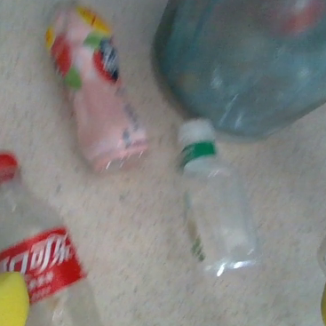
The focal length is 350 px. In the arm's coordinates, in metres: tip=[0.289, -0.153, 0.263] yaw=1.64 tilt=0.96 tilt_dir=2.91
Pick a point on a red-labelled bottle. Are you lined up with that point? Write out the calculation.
Red-labelled bottle: at (40, 259)
Spot straight below the gripper: (72, 309)
Gap right in the picture: about -0.029 m
Gap up in the picture: about 0.033 m
Picture right, in the arm's axes = (cos(yaw), sin(yaw)) = (cos(1.64), sin(1.64)) = (-0.069, 0.998)
Picture up, in the arm's axes = (-sin(yaw), cos(yaw)) = (-0.998, -0.069)
Move = gap right * picture right + gap up * picture up = -0.029 * (-0.069, 0.998) + 0.033 * (-0.998, -0.069) = (-0.031, -0.031) m
New position = tip + move = (0.289, -0.153) + (-0.031, -0.031) = (0.258, -0.184) m
Distance to move = sqrt((-0.031)^2 + (-0.031)^2) = 0.044 m
Lined up (within 0.02 m)? 0.044 >= 0.02, so no
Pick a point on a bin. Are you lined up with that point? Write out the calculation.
Bin: at (284, 42)
Spot straight below the gripper: (72, 309)
Gap right in the picture: about 0.128 m
Gap up in the picture: about 0.203 m
Picture right, in the arm's axes = (cos(yaw), sin(yaw)) = (cos(1.64), sin(1.64)) = (-0.069, 0.998)
Picture up, in the arm's axes = (-sin(yaw), cos(yaw)) = (-0.998, -0.069)
Move = gap right * picture right + gap up * picture up = 0.128 * (-0.069, 0.998) + 0.203 * (-0.998, -0.069) = (-0.211, 0.114) m
New position = tip + move = (0.289, -0.153) + (-0.211, 0.114) = (0.078, -0.039) m
Distance to move = sqrt((-0.211)^2 + 0.114^2) = 0.240 m
Lined up (within 0.02 m)? 0.240 >= 0.02, so no
